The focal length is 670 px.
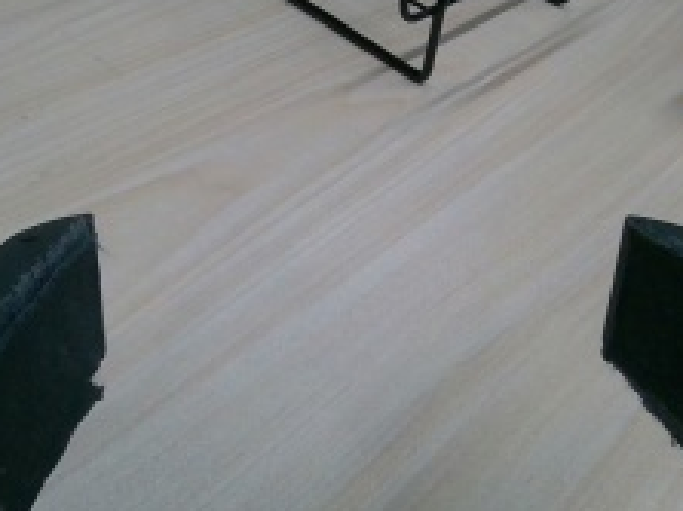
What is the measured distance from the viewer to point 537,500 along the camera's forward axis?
0.171 meters

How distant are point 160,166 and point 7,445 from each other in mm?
172

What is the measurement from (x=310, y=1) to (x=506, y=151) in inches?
4.93

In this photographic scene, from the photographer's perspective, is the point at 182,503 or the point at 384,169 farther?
the point at 384,169

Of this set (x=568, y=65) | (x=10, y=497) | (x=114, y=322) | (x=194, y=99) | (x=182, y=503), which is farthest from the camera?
(x=568, y=65)

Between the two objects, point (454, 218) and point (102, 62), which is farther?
point (102, 62)

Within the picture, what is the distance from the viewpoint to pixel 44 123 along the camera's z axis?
0.239m

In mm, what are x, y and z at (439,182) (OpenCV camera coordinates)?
(34, -26, 239)

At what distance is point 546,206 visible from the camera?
23.6cm

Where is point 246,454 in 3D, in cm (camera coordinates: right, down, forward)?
(-2.4, 5.0, 17.0)

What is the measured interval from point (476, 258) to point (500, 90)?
95 mm

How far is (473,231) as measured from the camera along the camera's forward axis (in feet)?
0.740

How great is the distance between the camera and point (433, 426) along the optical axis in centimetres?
18.0

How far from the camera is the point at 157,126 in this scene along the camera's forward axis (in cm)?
24.4

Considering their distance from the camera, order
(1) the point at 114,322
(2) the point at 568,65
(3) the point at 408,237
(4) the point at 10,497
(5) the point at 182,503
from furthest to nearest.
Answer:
(2) the point at 568,65
(3) the point at 408,237
(1) the point at 114,322
(5) the point at 182,503
(4) the point at 10,497

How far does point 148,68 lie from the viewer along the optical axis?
0.871 feet

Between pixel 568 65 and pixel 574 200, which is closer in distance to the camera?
pixel 574 200

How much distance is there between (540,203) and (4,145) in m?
0.192

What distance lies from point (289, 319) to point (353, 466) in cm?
4.6

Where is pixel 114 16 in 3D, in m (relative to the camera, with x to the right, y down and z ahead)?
(-0.102, -0.108, 0.287)

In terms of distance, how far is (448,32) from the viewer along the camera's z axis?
0.993 ft

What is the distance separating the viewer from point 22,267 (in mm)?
78

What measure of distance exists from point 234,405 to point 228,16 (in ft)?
0.624
